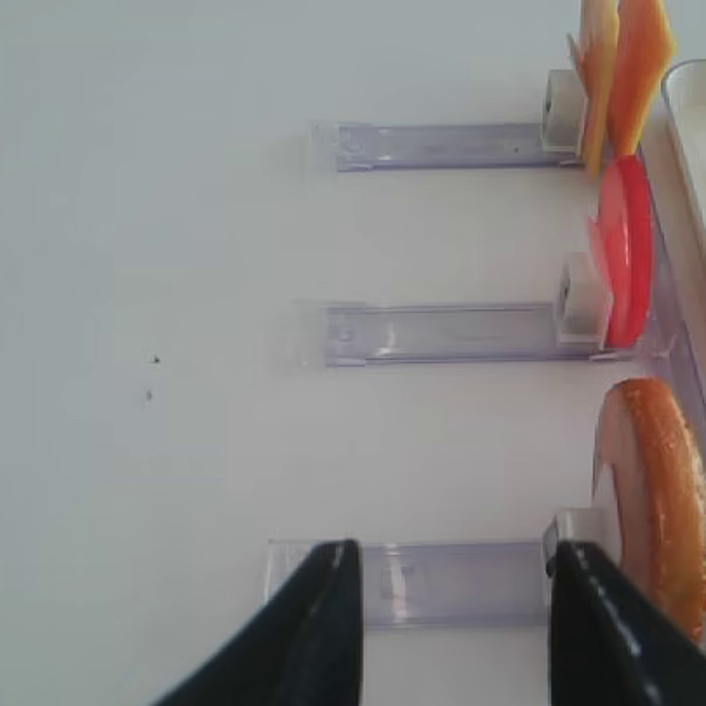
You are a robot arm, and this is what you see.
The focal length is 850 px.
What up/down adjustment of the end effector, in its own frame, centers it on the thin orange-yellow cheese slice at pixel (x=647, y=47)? Up by 2.7 inches.
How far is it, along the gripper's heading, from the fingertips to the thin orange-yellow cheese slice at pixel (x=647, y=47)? 13.0 inches.
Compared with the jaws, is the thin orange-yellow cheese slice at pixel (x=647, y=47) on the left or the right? Right.
